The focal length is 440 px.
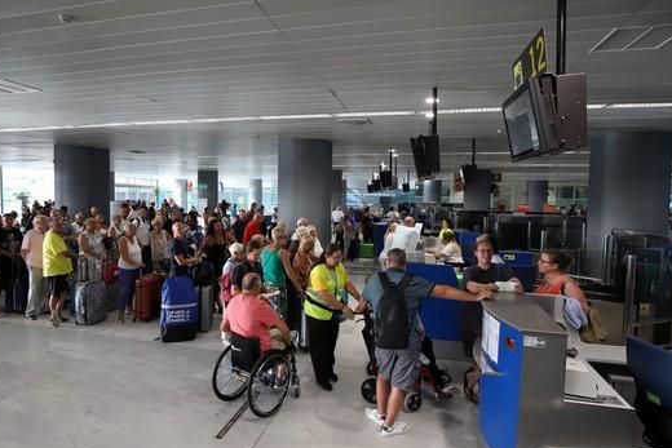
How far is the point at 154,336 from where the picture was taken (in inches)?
237

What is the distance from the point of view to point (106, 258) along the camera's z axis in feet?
23.2

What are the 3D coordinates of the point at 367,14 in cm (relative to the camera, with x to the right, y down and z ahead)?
(25, -176, 373)

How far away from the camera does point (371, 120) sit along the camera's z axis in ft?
29.3

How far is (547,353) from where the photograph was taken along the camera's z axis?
273cm

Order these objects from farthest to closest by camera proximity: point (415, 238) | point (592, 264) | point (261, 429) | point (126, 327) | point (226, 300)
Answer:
1. point (592, 264)
2. point (415, 238)
3. point (126, 327)
4. point (226, 300)
5. point (261, 429)

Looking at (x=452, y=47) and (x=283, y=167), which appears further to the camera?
(x=283, y=167)

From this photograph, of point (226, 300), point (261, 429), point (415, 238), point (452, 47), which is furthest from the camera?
point (415, 238)

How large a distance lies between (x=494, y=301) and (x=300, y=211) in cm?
842

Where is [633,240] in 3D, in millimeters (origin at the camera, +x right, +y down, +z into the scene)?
(4790, 271, 7544)

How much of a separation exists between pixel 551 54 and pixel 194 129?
768 centimetres

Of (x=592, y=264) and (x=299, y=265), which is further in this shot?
(x=592, y=264)

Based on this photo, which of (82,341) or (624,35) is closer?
(624,35)

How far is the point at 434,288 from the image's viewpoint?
3845 mm

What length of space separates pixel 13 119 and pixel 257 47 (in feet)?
23.8

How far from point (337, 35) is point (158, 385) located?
3.96m

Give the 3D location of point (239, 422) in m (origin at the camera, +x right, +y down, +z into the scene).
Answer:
(-0.86, 1.75, 3.82)

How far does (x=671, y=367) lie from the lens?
2863mm

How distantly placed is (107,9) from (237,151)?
37.1 ft

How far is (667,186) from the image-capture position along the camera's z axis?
990 centimetres

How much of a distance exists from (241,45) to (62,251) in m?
4.18

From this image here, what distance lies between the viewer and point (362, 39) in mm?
4305

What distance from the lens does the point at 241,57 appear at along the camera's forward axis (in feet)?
15.9
